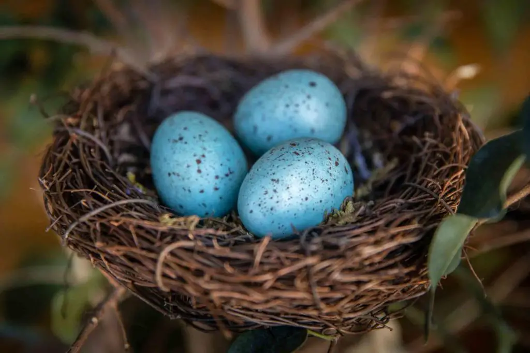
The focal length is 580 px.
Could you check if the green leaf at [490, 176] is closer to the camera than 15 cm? yep
